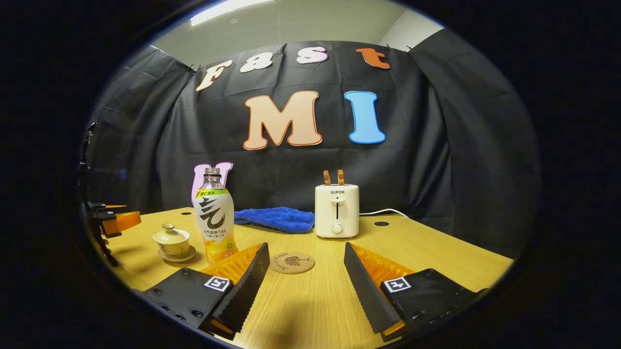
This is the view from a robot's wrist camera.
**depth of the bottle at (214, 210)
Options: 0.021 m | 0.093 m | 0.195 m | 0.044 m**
0.195 m

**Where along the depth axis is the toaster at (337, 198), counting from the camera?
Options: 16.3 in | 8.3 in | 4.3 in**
16.3 in

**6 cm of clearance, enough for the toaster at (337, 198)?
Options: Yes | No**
No

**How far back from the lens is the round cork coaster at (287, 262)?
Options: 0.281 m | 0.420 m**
0.281 m

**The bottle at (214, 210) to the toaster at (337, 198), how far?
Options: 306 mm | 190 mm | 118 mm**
306 mm

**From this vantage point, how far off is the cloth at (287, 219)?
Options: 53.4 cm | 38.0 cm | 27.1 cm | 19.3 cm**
53.4 cm

